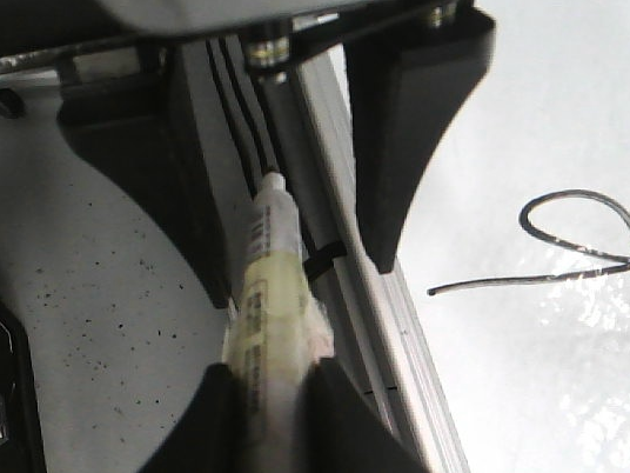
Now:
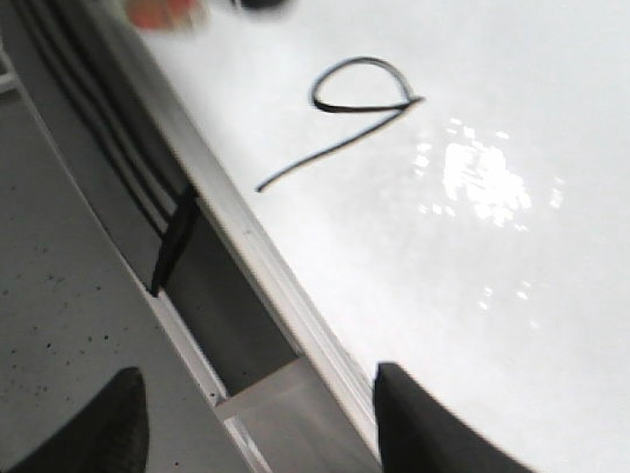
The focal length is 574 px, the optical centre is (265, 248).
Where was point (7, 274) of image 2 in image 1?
[104, 247]
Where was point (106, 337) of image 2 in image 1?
[174, 335]
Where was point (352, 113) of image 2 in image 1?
[563, 247]
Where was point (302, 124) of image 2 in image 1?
[502, 239]
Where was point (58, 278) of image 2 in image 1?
[147, 265]
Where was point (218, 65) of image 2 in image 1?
hidden
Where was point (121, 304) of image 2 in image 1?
[197, 308]
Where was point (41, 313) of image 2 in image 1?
[123, 293]
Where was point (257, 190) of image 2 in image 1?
[430, 292]
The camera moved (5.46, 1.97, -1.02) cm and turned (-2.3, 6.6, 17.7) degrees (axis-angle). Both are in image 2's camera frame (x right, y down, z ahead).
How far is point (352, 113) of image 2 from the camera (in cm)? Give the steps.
Same point in image 1: (563, 247)
Lens distortion: small
Corrected for the turn = (563, 247) rotated by (2.3, -6.6, -17.7) degrees = (468, 148)
Parallax in x = 468 - 352 = 116 px
Pixels from centre = 468 - 265 = 203 px
Depth = (focal length * move right - pixels from centre * move ahead) / parallax = (574 * 5.46 - 203 * (-1.02)) / 116 = (3134.04 - (-207.06)) / 116 = 3341.1 / 116 = 28.8 cm
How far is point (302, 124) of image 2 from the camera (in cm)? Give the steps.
Same point in image 1: (502, 239)
Lens distortion: small
Corrected for the turn = (502, 239) rotated by (2.3, -6.6, -17.7) degrees = (413, 158)
Parallax in x = 413 - 302 = 111 px
Pixels from centre = 413 - 265 = 148 px
Depth = (focal length * move right - pixels from centre * move ahead) / parallax = (574 * 5.46 - 148 * (-1.02)) / 111 = (3134.04 - (-150.96)) / 111 = 3285 / 111 = 29.6 cm
